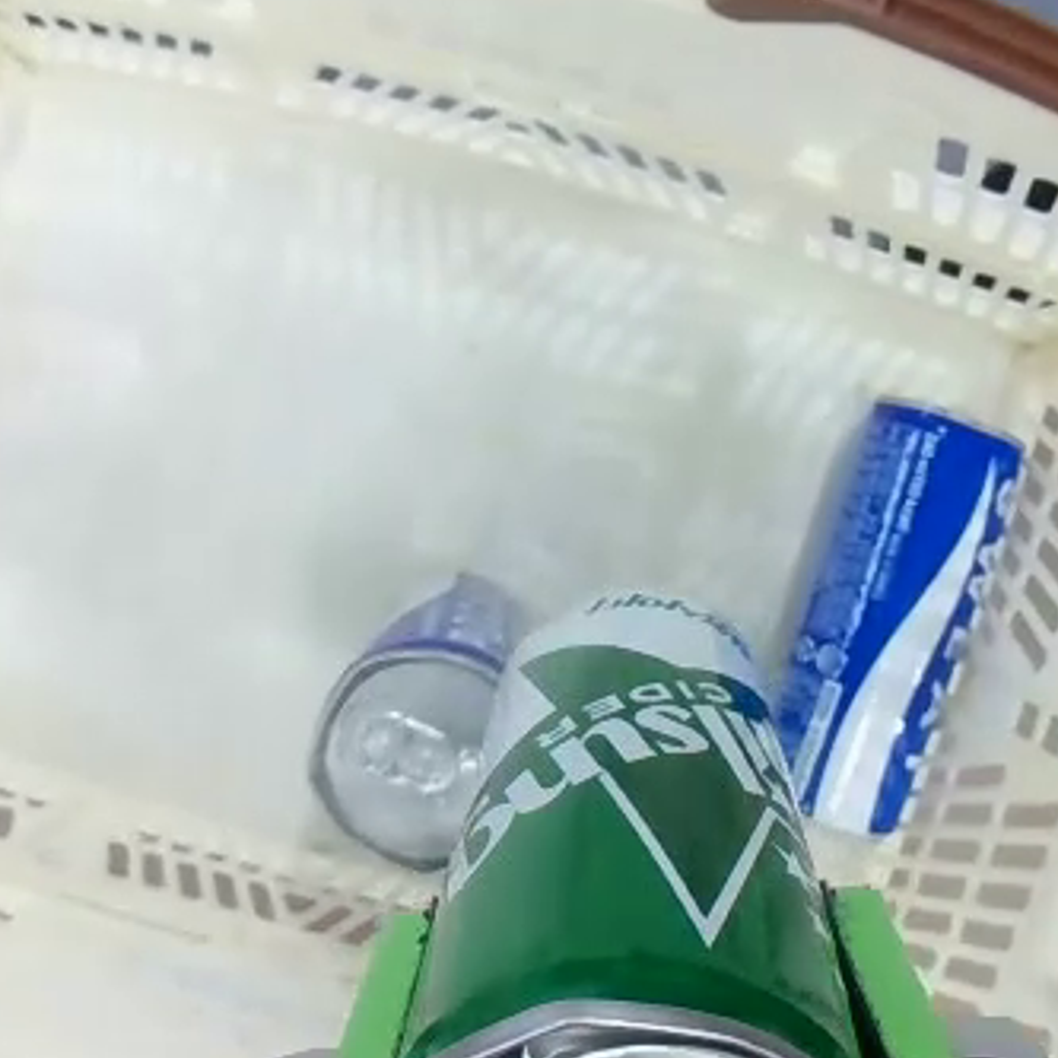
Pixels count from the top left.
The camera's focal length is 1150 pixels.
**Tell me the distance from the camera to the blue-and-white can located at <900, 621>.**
approximately 33.3 cm

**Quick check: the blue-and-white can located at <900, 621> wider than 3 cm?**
yes

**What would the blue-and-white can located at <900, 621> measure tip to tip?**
approximately 12.6 cm

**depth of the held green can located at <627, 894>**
approximately 11.9 cm

